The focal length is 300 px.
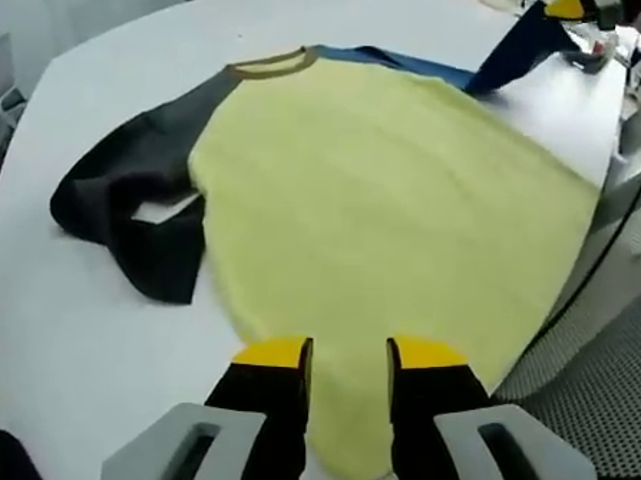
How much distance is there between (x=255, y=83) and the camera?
0.326 metres

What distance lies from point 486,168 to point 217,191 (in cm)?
24.2

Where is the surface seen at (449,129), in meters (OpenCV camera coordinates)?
(0.134, -0.114, 0.282)

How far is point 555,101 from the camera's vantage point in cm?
36.0

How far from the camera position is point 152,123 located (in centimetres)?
27.6

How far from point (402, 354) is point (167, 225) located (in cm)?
18.4

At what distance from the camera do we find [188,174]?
9.08 inches

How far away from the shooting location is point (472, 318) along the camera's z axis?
177 millimetres

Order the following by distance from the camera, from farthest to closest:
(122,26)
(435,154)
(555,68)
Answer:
(122,26) → (555,68) → (435,154)

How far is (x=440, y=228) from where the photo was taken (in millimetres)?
214

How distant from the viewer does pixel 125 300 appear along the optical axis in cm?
17.9

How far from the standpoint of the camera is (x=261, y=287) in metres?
0.188

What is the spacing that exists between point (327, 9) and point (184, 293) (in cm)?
68.9

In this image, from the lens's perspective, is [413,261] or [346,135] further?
[346,135]

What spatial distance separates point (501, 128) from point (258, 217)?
11.14 inches

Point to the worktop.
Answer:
(69, 336)

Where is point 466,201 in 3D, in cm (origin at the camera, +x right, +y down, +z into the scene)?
(12.0, -3.0, 22.9)
